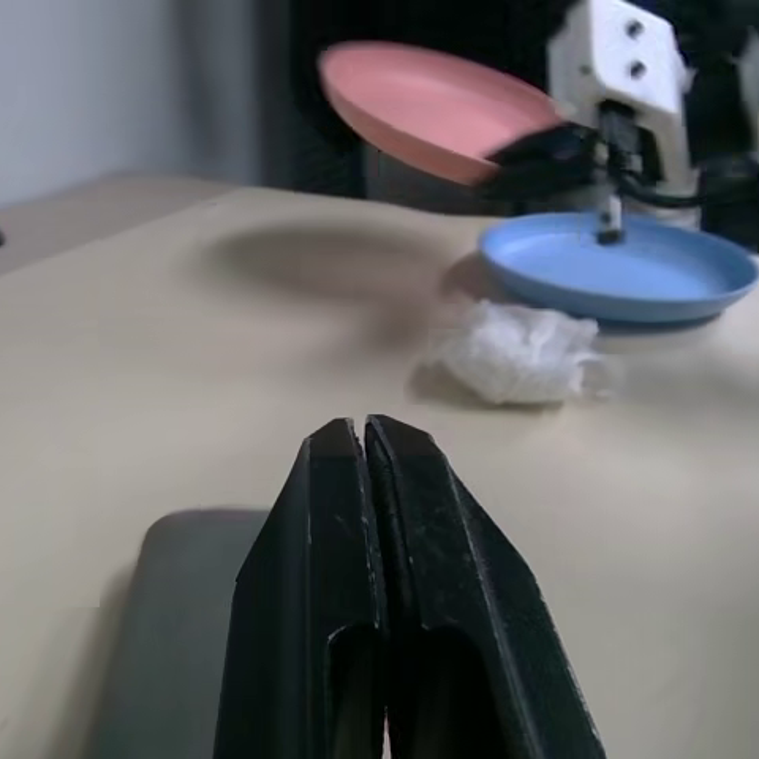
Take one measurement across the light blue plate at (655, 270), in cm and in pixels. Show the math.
True size: about 17.9 cm
Edges: (486, 260), (757, 277)
Size in pixels = sqrt((757 - 486)^2 + (277 - 260)^2) = 272 px
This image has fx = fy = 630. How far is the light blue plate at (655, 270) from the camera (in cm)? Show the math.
Depth = focal length * true size / size in pixels = 630 * 17.9 / 272 = 41.5 cm
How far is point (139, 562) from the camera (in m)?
0.194
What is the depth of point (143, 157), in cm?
84.6
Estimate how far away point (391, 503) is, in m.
0.070
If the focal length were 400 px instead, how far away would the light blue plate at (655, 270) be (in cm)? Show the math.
Depth = focal length * true size / size in pixels = 400 * 17.9 / 272 = 26.3 cm
